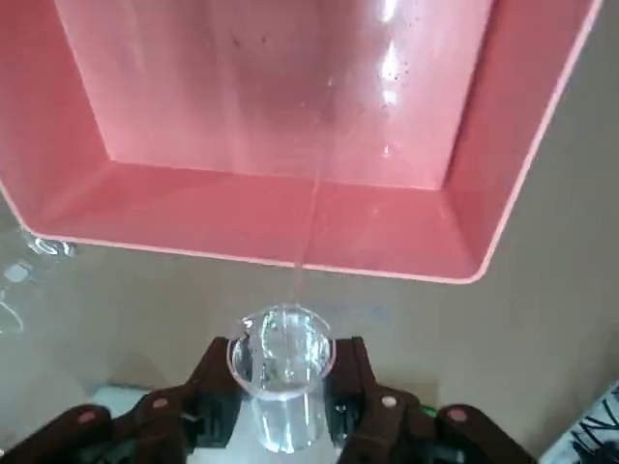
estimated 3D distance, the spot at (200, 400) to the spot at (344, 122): 23.4 cm.
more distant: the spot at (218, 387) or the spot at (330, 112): The spot at (330, 112).
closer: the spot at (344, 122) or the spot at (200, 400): The spot at (200, 400).
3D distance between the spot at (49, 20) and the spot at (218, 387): 29.1 cm.
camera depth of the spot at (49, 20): 26.1 cm.
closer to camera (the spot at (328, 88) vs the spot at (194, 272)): The spot at (328, 88).
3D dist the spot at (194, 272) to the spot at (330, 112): 24.5 cm.
